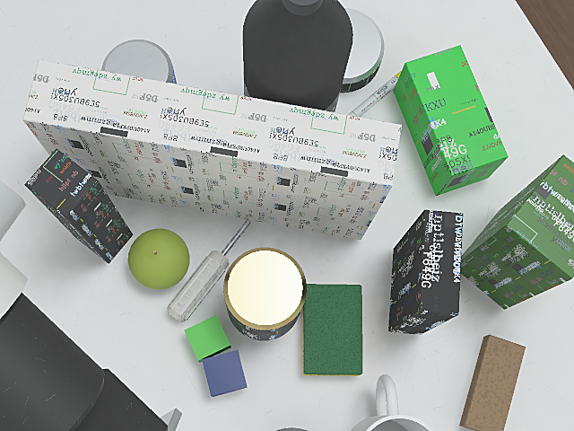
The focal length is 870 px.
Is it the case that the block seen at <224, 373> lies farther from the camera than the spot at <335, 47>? Yes
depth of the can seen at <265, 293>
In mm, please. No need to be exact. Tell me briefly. 763 mm from the camera.
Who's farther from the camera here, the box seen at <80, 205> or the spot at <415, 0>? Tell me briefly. The spot at <415, 0> is further away.
